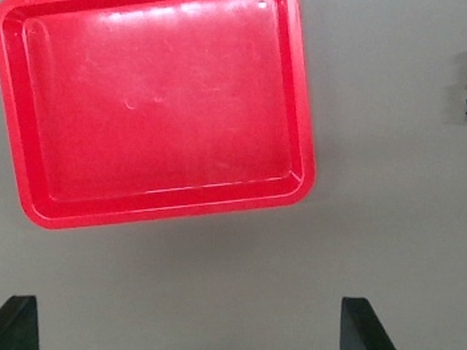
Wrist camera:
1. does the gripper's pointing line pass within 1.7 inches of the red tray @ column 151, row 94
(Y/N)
N
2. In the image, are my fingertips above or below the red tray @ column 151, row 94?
below
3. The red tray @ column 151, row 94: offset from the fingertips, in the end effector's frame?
2.8 inches left / 1.9 inches up / 16.8 inches forward
